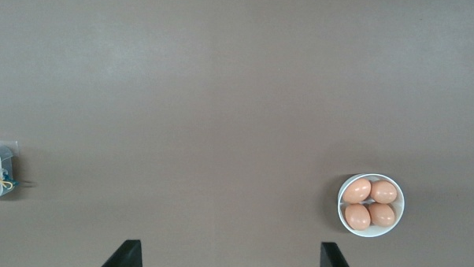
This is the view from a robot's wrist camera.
end effector tip to the egg at x=357, y=191 distance - 425mm
